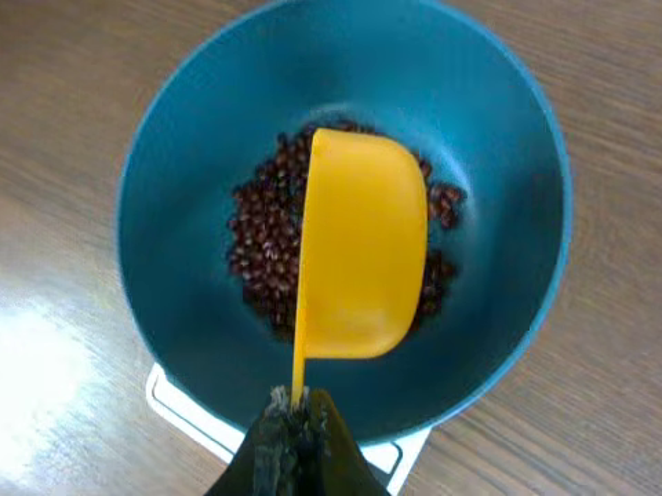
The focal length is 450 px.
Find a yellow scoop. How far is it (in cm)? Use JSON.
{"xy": [366, 218], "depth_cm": 9.9}
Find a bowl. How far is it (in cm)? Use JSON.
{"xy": [389, 62], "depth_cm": 19.0}
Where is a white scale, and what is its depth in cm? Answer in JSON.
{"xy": [393, 455], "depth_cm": 21.8}
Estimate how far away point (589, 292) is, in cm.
22.2
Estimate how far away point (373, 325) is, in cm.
10.0
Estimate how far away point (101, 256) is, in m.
0.31
